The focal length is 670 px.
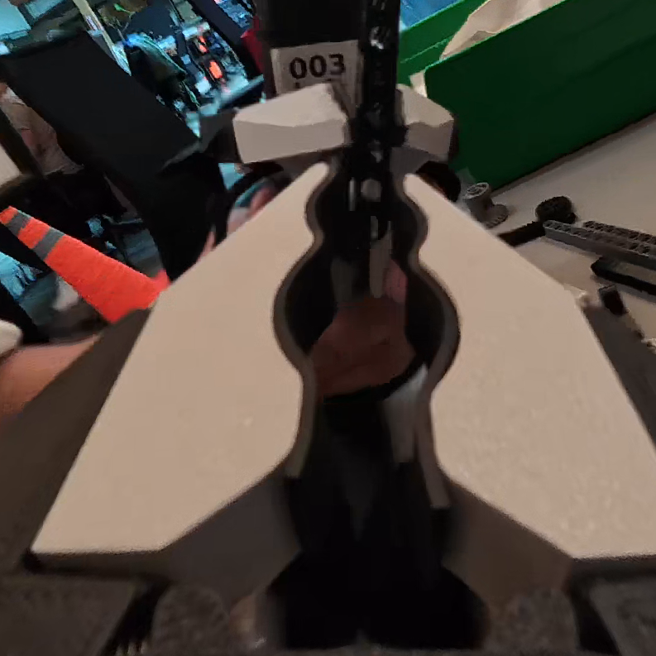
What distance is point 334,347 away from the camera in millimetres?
242

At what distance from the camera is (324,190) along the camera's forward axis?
12.2cm

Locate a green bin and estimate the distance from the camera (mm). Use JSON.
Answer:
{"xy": [631, 21], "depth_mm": 394}

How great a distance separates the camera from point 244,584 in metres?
0.075

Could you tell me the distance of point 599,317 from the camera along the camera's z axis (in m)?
0.091

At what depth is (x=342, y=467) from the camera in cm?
27.2

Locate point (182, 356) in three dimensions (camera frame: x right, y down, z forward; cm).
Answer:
(-1.8, 0.3, 9.0)

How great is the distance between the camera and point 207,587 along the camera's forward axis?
2.77 inches

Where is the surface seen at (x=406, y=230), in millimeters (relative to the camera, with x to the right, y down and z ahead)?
(16, -19, 122)

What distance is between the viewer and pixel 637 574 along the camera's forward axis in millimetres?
64

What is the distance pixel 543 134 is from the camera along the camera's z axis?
0.435 m
